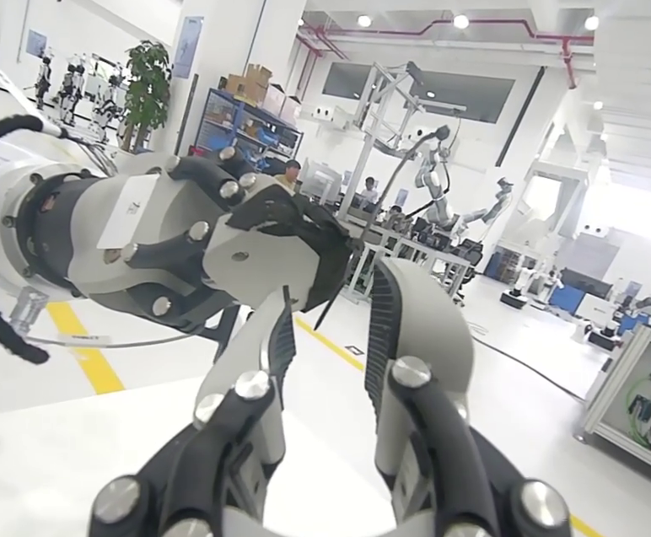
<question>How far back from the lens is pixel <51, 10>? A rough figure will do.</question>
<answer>6.2 meters.</answer>
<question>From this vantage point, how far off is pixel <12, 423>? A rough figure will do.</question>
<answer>0.4 meters.</answer>
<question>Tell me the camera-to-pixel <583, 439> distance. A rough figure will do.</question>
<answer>2.5 meters.</answer>
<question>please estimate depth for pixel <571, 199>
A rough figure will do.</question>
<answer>6.3 meters.</answer>
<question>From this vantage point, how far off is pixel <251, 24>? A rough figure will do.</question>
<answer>4.9 meters.</answer>
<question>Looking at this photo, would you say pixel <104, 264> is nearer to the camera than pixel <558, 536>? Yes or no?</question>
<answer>No.</answer>
